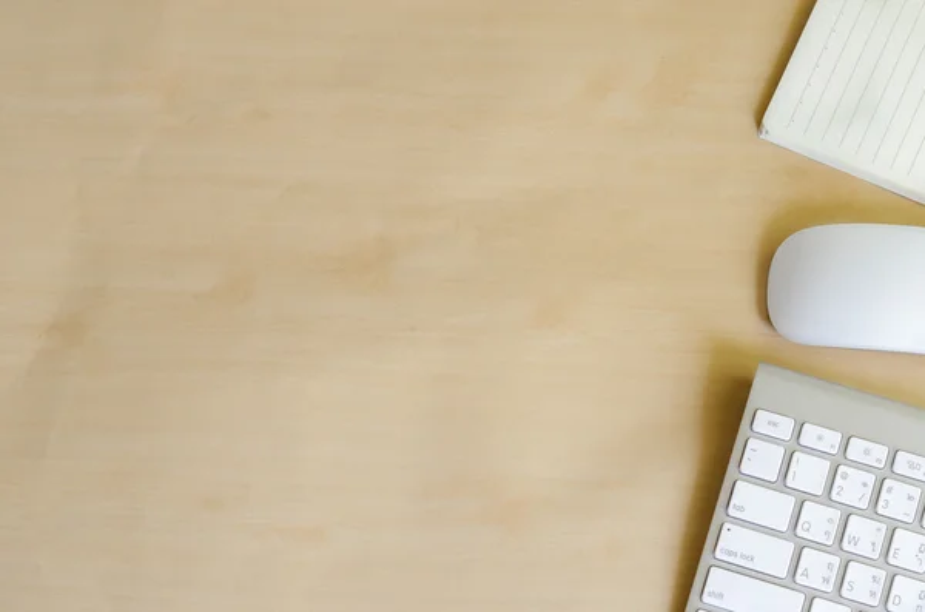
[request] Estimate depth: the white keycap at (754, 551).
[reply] 577 millimeters
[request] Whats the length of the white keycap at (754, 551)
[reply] 29 millimeters
